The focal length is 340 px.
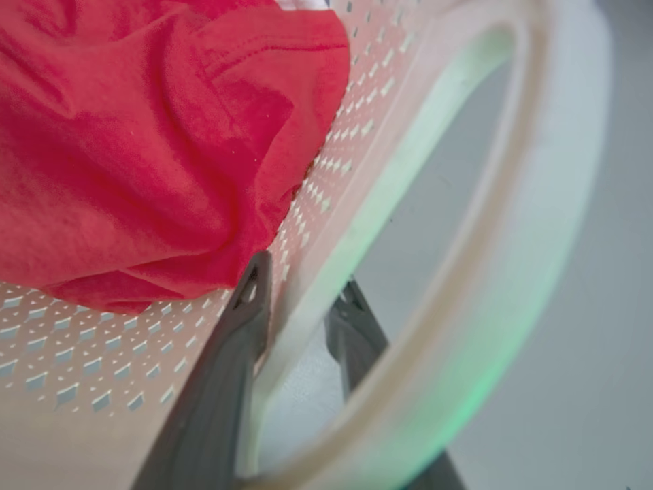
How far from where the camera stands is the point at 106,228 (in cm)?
14.3

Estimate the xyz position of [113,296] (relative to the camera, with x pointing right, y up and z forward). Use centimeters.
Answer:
(-10.8, -2.6, 16.0)

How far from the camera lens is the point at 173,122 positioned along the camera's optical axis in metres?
0.158

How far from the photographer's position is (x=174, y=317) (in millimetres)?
173

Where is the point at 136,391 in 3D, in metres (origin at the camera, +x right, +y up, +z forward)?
(-0.090, -0.070, 0.151)

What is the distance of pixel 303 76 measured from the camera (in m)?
0.161

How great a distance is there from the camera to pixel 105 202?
0.146m

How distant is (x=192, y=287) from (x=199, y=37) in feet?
0.402

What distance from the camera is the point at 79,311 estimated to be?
0.535ft

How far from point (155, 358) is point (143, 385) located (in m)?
0.014

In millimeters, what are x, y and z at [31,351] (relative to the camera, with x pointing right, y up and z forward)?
(-143, -52, 147)

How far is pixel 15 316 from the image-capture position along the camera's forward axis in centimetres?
15.0

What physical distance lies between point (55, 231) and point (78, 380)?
73mm

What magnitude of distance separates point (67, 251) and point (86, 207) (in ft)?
0.070

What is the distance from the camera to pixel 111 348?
160 millimetres

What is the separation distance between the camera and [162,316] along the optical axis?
172mm
